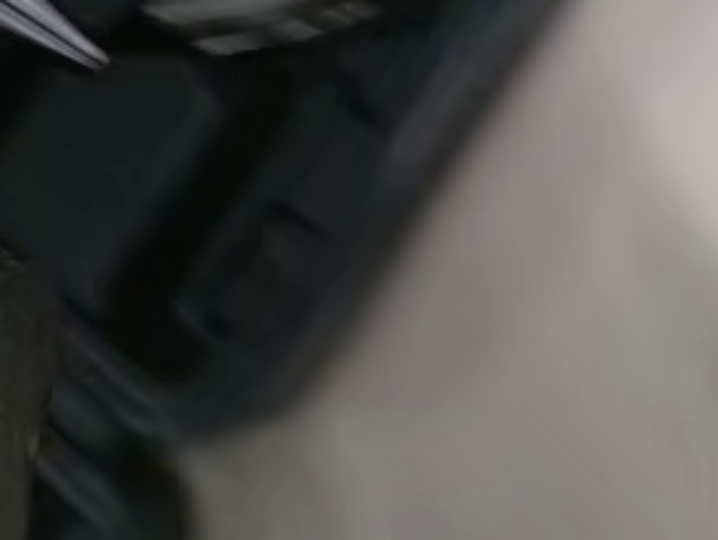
Depth to the point at (609, 72), please.
A: 50 cm B: 15 cm C: 90 cm D: 27 cm
B
What's the distance to the point at (153, 357) from the camera position?
A: 47 cm B: 27 cm C: 15 cm D: 82 cm
C
What's the distance from my viewpoint to the point at (87, 302)?
A: 8 cm B: 15 cm
B
What is the depth value of the point at (433, 381)?
A: 15 cm B: 7 cm
A
What is the Euclidean distance between the point at (66, 119) and the point at (153, 357)?
A: 2 cm B: 4 cm
B
From the camera, how far is the point at (66, 119)?
A: 16 cm B: 33 cm
A
Depth estimate for the point at (640, 48), please.
A: 7 cm B: 32 cm C: 3 cm D: 15 cm
D
